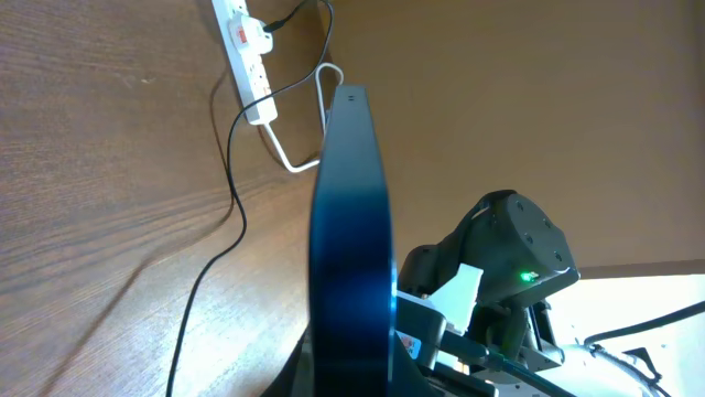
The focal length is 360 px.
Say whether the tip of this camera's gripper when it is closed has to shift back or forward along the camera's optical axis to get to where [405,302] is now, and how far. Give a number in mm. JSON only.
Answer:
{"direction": "forward", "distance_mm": 62}

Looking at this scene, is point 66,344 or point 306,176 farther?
point 306,176

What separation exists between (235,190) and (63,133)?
21.5 centimetres

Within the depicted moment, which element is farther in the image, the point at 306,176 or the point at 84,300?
the point at 306,176

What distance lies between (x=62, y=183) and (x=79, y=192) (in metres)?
0.015

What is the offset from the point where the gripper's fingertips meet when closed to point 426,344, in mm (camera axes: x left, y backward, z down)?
(-32, -54, 27)

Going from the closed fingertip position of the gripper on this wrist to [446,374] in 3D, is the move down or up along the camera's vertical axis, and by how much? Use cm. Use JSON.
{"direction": "down", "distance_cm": 6.0}

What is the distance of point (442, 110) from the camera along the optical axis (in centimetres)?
84.4

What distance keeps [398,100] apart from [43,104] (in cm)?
70.6

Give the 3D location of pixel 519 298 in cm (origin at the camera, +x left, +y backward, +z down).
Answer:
(-11.2, -24.0, 6.7)

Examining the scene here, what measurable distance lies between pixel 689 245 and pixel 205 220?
0.946m

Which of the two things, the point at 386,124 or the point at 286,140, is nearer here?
the point at 286,140

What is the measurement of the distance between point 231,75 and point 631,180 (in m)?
0.817

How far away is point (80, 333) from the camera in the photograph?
0.289m

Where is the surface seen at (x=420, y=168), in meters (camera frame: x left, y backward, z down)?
(-0.167, -0.896, -0.077)

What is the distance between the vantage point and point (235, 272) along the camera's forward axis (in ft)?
1.536

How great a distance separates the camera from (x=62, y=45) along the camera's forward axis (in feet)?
1.031

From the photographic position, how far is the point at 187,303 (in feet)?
1.280

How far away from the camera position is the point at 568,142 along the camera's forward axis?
77.3cm

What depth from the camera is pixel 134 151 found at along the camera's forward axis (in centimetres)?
36.2

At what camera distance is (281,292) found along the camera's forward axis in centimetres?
55.4

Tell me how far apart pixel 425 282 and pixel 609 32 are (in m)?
0.749

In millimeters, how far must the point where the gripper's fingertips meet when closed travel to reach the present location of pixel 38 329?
295

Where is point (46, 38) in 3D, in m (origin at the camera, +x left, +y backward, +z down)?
(0.263, -0.304, -0.138)

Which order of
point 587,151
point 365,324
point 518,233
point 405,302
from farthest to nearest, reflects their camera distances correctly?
point 587,151, point 518,233, point 405,302, point 365,324

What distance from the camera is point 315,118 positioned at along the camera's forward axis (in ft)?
2.554

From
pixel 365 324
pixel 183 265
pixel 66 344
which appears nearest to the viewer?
pixel 365 324
